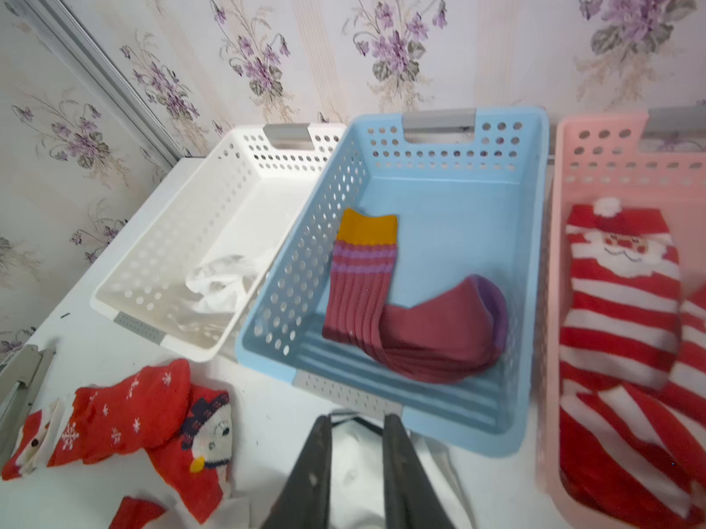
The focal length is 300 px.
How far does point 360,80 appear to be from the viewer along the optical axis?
0.405m

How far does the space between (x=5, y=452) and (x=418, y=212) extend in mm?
561

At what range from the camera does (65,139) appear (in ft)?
1.699

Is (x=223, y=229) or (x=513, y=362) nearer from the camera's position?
(x=513, y=362)

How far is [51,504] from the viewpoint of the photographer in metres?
0.306

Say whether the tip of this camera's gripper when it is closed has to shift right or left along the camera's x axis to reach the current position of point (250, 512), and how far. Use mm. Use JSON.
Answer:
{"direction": "left", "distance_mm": 87}

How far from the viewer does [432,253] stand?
333mm

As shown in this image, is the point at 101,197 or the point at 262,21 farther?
the point at 101,197

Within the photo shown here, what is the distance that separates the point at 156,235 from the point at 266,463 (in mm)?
288

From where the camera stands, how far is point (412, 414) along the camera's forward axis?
0.178m

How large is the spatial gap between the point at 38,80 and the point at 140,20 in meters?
0.200

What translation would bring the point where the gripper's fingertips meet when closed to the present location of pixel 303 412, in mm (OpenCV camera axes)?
(-47, 81, 186)

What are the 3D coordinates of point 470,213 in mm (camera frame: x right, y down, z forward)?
(137, -56, 346)

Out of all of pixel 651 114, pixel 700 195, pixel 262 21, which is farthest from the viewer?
pixel 262 21

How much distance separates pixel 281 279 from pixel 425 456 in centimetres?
18.1

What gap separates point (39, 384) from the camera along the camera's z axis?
399mm

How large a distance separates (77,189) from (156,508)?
0.542m

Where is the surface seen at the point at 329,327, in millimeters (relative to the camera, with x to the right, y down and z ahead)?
(-23, 58, 296)

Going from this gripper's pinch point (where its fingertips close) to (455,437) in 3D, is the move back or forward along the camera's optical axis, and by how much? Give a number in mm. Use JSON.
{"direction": "forward", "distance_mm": 70}

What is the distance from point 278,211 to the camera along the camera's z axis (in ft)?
1.470

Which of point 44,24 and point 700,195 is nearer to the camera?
point 700,195

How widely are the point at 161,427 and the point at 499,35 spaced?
0.510m

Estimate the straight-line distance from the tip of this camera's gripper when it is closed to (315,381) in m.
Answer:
0.117

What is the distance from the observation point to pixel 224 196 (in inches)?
17.97

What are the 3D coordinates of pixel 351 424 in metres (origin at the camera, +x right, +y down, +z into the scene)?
(-0.001, 0.121, 0.241)

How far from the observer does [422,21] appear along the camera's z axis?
0.332m

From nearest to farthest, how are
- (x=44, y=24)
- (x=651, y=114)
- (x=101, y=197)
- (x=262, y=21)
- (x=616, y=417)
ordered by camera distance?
(x=616, y=417)
(x=651, y=114)
(x=262, y=21)
(x=44, y=24)
(x=101, y=197)
